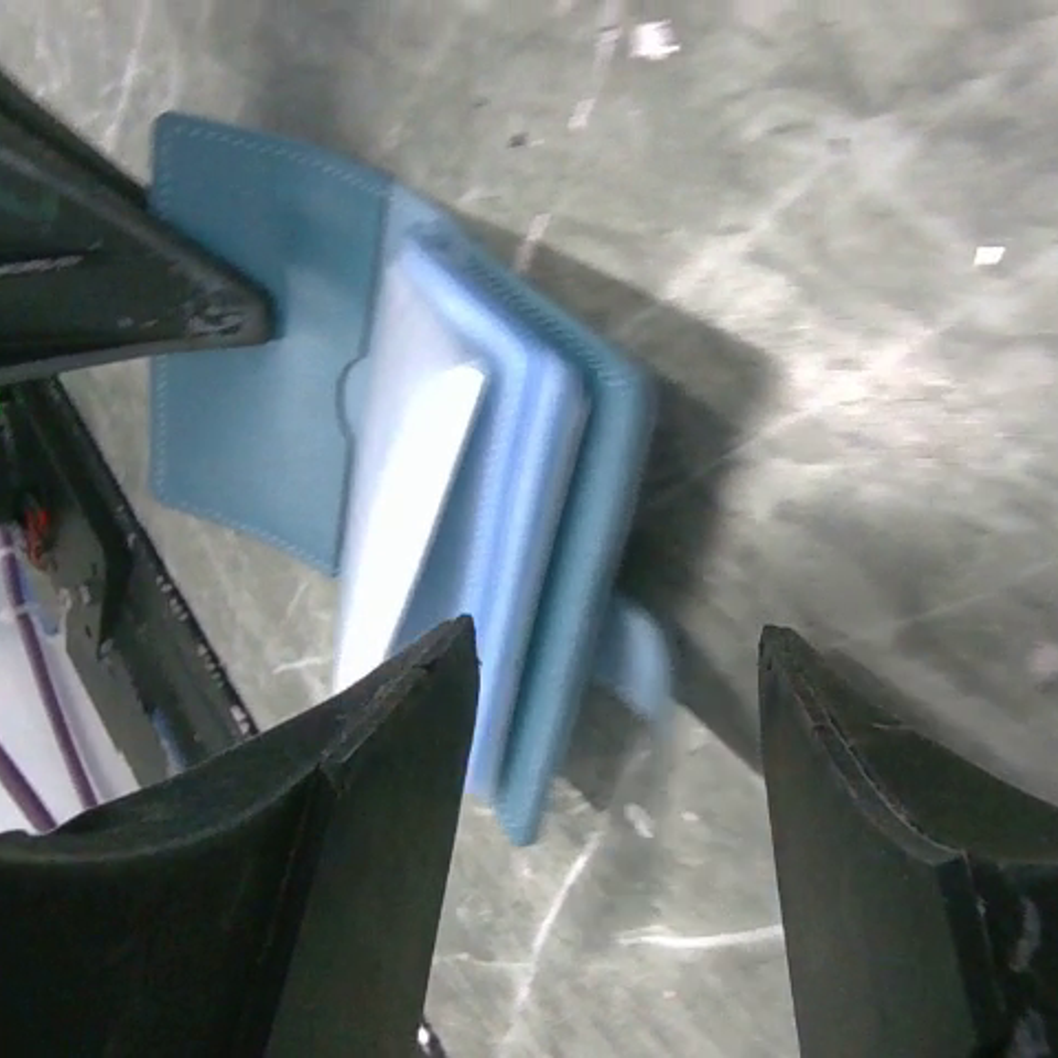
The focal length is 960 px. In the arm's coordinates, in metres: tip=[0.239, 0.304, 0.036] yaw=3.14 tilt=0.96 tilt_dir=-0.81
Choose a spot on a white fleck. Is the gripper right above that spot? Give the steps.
White fleck: pixel (655, 42)
Where the gripper would land: (716, 608)
Gap right in the image ≈ -0.012 m
Gap up in the image ≈ 0.092 m
Image right, in the arm's axes = (cos(yaw), sin(yaw)) = (cos(3.14), sin(3.14)) = (-1.000, 0.002)
Image up, in the arm's axes = (-sin(yaw), cos(yaw)) = (-0.002, -1.000)
Move = gap right · image right + gap up · image up = -0.012 · (-1.000, 0.002) + 0.092 · (-0.002, -1.000) = (0.012, -0.092) m
New position = tip + move = (0.239, 0.304) + (0.012, -0.092) = (0.251, 0.212) m
Length of the move = √(0.012² + (-0.092)²) = 0.093 m
Lined up (within 0.02 m)? 0.093 ≥ 0.02, so no
